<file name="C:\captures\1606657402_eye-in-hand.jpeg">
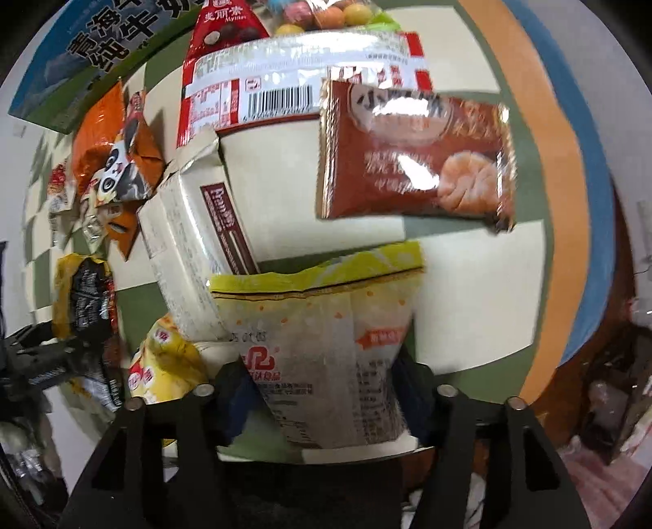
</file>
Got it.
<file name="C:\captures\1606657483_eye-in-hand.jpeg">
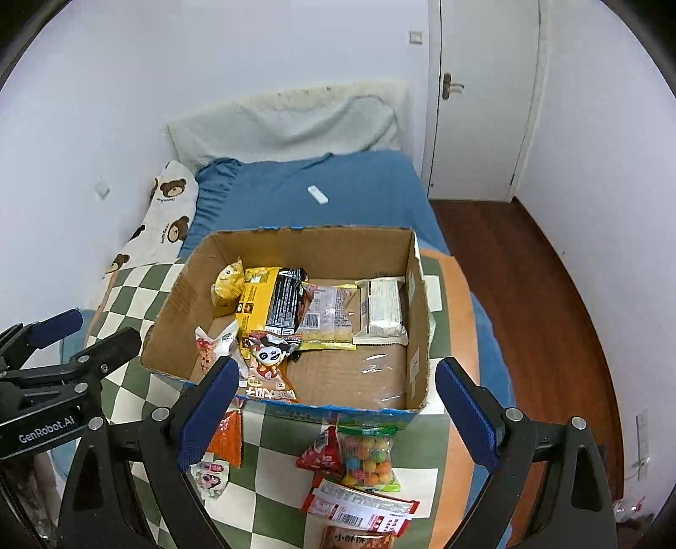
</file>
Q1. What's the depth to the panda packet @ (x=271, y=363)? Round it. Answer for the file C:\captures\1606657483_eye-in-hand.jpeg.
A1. 13 inches.

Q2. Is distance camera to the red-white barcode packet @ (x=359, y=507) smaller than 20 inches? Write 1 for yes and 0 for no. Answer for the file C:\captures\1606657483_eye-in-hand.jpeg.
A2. 1

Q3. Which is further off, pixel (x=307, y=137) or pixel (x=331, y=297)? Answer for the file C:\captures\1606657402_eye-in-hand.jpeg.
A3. Pixel (x=307, y=137).

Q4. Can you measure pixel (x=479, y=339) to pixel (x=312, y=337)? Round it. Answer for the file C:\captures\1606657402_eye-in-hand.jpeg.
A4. 4 inches.

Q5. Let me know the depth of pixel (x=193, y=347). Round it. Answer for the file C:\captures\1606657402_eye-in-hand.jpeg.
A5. 5 inches.

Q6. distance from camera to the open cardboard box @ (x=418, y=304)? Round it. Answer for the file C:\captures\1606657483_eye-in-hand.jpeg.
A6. 12 inches.

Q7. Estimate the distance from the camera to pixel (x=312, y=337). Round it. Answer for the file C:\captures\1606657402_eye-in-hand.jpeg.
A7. 3 inches.

